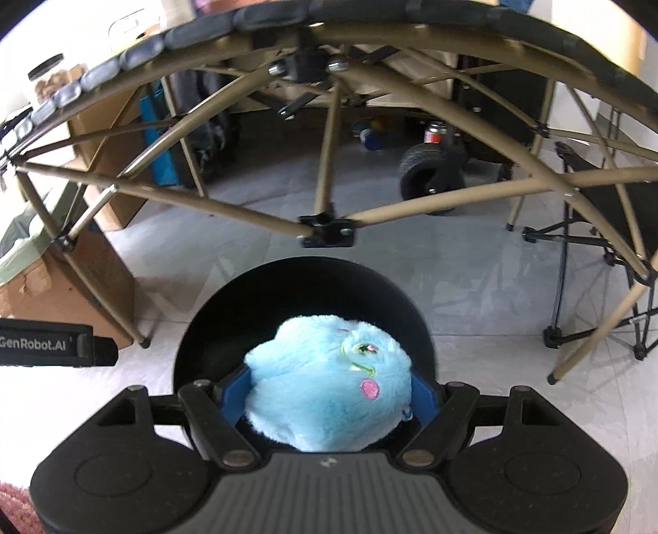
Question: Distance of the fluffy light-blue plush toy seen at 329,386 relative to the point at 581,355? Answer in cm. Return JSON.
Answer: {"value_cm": 49.0}

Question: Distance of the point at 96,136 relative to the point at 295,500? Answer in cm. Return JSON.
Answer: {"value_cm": 55.8}

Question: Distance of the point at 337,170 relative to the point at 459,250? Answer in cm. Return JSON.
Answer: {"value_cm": 46.3}

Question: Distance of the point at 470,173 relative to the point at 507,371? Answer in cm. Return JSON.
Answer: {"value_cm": 67.9}

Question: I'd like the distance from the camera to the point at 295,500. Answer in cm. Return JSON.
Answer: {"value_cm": 4.4}

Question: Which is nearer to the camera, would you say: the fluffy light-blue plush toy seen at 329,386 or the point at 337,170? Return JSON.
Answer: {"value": "fluffy light-blue plush toy seen at 329,386"}

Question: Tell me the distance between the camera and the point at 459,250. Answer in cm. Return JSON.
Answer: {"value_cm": 66.8}

